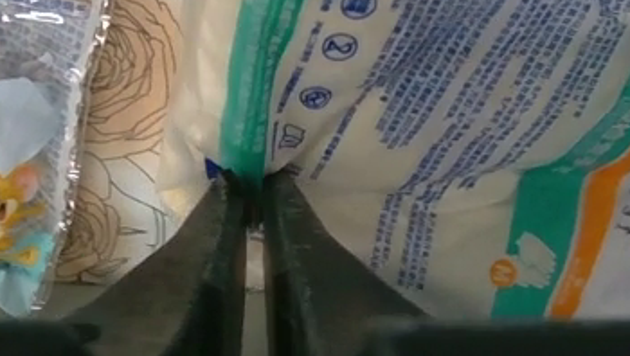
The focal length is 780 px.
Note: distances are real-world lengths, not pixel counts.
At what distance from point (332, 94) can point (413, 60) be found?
0.01m

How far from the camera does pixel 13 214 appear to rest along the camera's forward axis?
14.4cm

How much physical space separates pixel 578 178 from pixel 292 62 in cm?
6.5

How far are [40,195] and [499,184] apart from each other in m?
0.09

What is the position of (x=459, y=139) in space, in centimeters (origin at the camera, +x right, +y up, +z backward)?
(2.6, 0.7, -14.1)

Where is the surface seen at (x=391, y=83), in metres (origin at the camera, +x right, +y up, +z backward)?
(0.013, 0.016, -0.131)

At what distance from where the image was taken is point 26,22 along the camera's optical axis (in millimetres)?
127

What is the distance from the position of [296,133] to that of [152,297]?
0.06m

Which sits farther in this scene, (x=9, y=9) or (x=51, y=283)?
(x=51, y=283)

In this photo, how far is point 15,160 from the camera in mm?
138

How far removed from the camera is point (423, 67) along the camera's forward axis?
5.12 inches

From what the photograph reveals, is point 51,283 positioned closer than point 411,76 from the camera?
No

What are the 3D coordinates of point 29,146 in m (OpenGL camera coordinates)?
(-0.052, 0.006, -0.138)

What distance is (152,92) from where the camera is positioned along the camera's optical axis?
146 mm

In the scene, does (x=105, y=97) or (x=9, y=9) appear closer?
(x=9, y=9)

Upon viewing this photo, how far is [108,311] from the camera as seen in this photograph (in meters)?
0.08

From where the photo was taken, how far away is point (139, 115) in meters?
0.15

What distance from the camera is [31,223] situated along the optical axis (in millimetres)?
148

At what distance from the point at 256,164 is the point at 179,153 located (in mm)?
20

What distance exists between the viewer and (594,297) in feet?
0.61

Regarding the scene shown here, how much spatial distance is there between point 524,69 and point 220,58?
0.05 metres
